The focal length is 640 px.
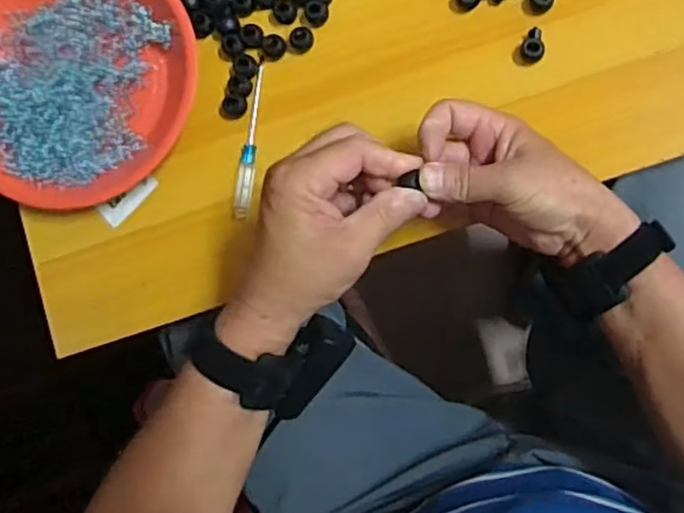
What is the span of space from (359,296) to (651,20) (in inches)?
22.95

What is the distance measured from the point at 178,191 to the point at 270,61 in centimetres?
12.2

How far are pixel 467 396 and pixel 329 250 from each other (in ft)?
2.031

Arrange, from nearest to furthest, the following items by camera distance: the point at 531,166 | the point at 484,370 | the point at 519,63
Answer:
the point at 531,166 < the point at 519,63 < the point at 484,370

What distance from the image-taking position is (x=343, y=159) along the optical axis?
1.231 feet

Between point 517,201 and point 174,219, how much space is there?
0.904 feet

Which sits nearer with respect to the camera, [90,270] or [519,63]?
[519,63]

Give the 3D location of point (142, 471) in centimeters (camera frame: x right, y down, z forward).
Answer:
(-11.1, 12.4, 40.1)

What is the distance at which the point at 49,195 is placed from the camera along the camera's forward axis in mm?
525

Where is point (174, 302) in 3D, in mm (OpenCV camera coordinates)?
(-120, 34, 513)

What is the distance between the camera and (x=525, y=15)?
0.448 m

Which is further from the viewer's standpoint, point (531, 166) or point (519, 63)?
point (519, 63)

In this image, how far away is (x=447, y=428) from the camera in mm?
555

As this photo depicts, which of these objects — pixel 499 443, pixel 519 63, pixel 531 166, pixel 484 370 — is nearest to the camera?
pixel 531 166

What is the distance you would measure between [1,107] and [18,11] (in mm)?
76

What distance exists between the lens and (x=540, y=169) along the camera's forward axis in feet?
1.214

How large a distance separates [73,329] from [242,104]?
0.211m

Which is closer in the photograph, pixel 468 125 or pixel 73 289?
pixel 468 125

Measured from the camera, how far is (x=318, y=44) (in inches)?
19.33

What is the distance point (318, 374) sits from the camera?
451mm

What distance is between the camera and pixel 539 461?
1.548ft

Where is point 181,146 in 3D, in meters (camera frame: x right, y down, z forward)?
(-0.116, -0.084, 0.514)

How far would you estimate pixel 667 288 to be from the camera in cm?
35.8
